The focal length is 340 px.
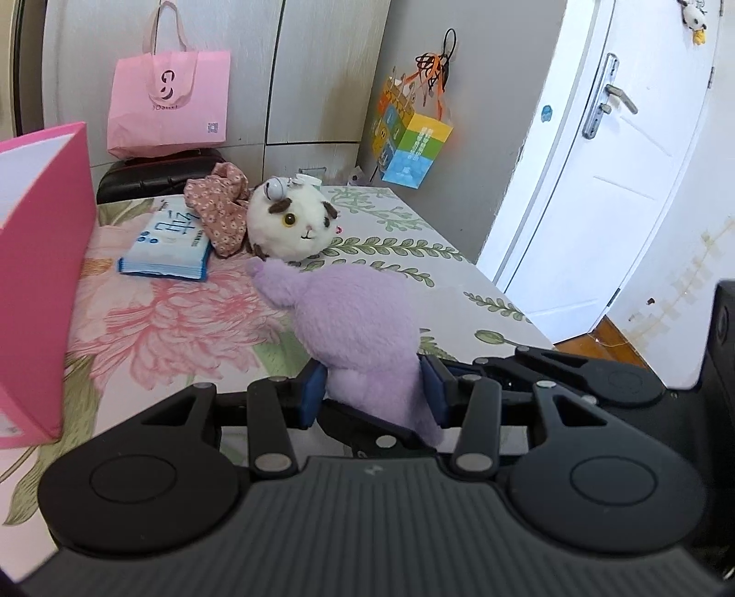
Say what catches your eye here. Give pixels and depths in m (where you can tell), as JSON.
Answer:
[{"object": "fluffy lilac plush toy", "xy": [356, 329], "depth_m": 0.138}, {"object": "crumpled floral pink cloth", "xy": [221, 207], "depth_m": 0.271}, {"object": "flat blue-and-white tissue pack", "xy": [168, 248], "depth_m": 0.248}, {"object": "open bright pink box", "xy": [39, 276]}, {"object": "pale pink paper bag", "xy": [170, 99], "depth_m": 0.641}]

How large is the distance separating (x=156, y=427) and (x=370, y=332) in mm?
91

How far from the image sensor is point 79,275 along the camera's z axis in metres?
0.221

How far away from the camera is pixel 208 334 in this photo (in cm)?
21.8

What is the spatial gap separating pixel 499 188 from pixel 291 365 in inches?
23.96

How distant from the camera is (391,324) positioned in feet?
0.469

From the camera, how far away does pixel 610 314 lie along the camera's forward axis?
4.342ft

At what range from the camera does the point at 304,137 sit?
3.408ft

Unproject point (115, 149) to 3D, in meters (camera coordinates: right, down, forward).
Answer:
(-0.616, -0.325, 0.608)

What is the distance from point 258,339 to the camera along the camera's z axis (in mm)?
227

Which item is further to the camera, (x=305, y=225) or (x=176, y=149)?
(x=176, y=149)

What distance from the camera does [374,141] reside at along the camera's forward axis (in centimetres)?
90.4

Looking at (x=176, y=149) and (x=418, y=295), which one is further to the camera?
(x=176, y=149)

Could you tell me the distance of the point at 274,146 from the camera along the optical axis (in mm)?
1001

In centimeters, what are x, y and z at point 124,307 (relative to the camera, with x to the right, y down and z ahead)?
(-18.9, 1.9, 21.4)

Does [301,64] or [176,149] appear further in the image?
[301,64]

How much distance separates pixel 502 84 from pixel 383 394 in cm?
71.0

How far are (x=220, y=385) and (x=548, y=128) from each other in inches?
27.75
